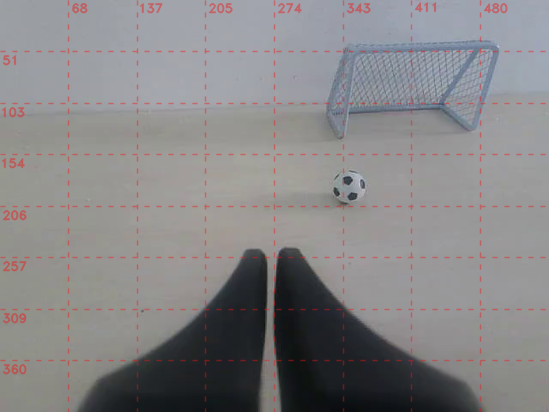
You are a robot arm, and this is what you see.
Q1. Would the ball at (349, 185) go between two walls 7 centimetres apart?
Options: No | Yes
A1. Yes

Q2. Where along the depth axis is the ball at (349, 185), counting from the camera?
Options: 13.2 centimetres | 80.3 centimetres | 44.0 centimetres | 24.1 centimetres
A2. 44.0 centimetres

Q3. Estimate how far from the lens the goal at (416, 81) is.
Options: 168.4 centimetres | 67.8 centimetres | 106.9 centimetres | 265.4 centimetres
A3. 67.8 centimetres

